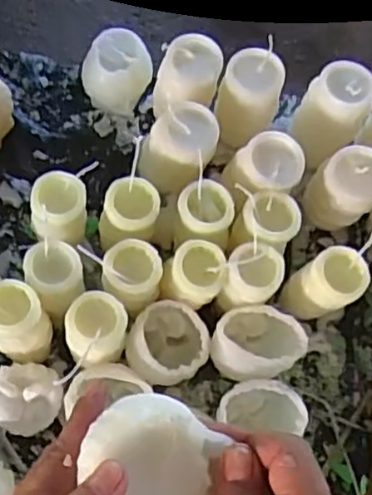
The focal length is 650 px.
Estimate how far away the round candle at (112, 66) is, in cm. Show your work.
Endpoints: (117, 27), (117, 115)
Physical span ≈ 10.0 cm
Apparent span = 115 - 27 = 88 px
Distance = focal length × physical span / apparent span = 650 × 10.0 / 88 = 73.9 cm
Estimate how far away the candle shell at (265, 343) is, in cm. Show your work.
Endpoints: (210, 343), (308, 343)
Physical span ≈ 9.2 cm
Apparent span = 308 - 210 = 98 px
Distance = focal length × physical span / apparent span = 650 × 9.2 / 98 = 61.0 cm
